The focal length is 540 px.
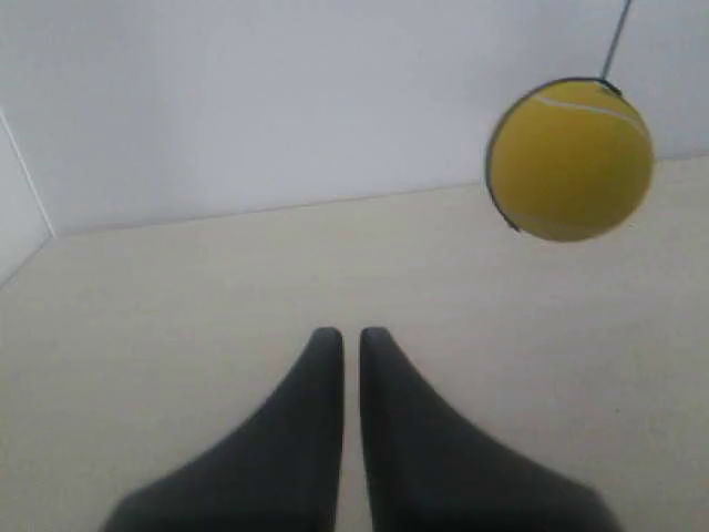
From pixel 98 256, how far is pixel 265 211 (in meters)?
0.197

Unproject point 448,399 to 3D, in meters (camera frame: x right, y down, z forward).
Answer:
(0.066, 0.108, 0.375)

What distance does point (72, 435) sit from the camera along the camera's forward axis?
1.268 feet

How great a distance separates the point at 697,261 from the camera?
1.582 ft

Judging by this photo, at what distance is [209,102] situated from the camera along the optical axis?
23.42 inches

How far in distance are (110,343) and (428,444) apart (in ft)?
1.528

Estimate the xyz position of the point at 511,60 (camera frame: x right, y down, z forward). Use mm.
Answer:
(171, -194, 590)

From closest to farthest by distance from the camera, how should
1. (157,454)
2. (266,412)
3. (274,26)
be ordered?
(266,412) < (157,454) < (274,26)

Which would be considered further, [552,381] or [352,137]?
[352,137]

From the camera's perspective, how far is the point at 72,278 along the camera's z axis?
23.22 inches

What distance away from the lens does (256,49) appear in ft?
1.866

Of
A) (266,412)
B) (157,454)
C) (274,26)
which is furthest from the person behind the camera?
(274,26)

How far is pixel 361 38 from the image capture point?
571mm

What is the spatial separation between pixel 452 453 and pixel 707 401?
0.358 metres

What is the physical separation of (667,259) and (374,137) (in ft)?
1.057

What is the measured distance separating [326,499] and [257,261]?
525 millimetres

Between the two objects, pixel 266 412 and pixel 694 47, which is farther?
pixel 694 47

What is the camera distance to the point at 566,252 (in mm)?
521

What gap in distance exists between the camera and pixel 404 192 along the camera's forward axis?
671 mm

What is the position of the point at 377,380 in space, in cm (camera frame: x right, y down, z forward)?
(0.4, 2.3, 9.2)

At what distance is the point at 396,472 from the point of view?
0.212 ft

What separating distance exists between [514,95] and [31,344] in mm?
545

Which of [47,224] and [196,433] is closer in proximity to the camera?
[196,433]
